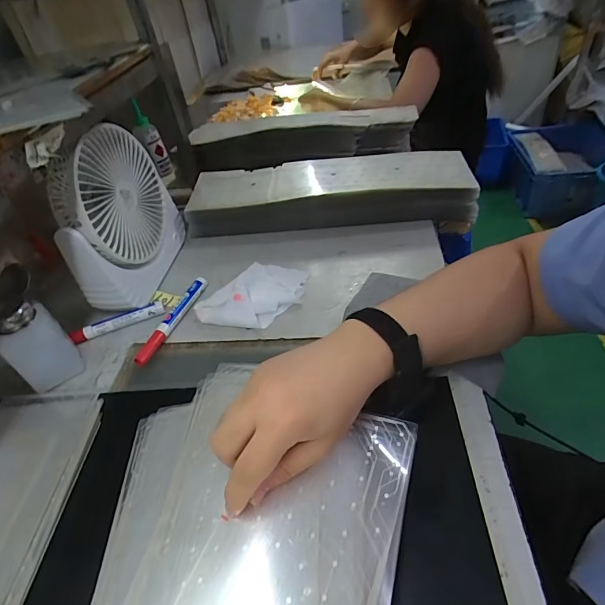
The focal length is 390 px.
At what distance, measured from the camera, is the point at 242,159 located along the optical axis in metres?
0.742

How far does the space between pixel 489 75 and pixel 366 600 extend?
1.295 metres

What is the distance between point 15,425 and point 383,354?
0.368 meters

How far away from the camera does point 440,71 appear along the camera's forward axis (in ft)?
3.134

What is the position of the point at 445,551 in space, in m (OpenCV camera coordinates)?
(0.100, 0.174, 0.273)

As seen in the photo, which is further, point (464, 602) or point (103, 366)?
point (103, 366)

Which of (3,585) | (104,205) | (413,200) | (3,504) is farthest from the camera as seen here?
(413,200)

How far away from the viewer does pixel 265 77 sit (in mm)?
1417

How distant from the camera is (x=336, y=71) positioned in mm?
1285

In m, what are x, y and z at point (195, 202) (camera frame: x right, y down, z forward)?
(-0.162, -0.152, 0.593)

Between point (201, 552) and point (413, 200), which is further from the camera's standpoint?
point (413, 200)

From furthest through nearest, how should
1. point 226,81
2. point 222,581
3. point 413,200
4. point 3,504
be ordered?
point 226,81 > point 413,200 > point 3,504 > point 222,581

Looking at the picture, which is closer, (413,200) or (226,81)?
(413,200)

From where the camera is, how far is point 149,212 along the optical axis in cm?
53.3

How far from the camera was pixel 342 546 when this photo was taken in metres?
0.252

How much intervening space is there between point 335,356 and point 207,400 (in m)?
0.133

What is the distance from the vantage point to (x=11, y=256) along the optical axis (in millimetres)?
629

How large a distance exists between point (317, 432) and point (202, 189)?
506 millimetres

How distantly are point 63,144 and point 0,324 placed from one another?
0.610ft

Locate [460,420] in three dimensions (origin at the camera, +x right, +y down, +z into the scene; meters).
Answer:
(0.139, 0.104, 0.344)

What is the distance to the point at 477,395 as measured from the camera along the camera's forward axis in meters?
0.360

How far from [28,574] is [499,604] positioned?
0.333 m

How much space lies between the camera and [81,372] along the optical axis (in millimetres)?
451
